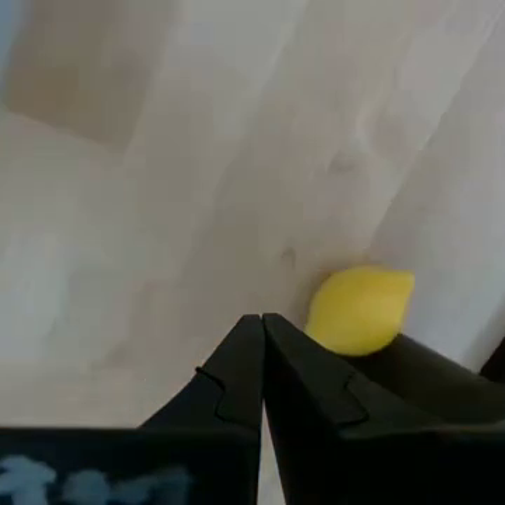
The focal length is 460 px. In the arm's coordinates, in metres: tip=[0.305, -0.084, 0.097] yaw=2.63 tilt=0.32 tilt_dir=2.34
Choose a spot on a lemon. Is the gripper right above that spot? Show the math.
Lemon: pixel (361, 309)
Where the gripper would land: (167, 200)
Offset right in the image: about 0.084 m
Offset up in the image: about -0.052 m
Image right, in the arm's axes = (cos(yaw), sin(yaw)) = (cos(2.63), sin(2.63)) = (-0.872, 0.490)
Image up, in the arm's axes = (-sin(yaw), cos(yaw)) = (-0.490, -0.872)
Move = offset right * image right + offset up * image up = 0.084 * (-0.872, 0.490) + (-0.052) * (-0.490, -0.872) = (-0.048, 0.087) m
Goal = tip + move = (0.305, -0.084) + (-0.048, 0.087) = (0.257, 0.003) m
Distance to move = sqrt((-0.048)^2 + 0.087^2) = 0.099 m
Lined up (within 0.02 m)? 0.099 >= 0.02, so no
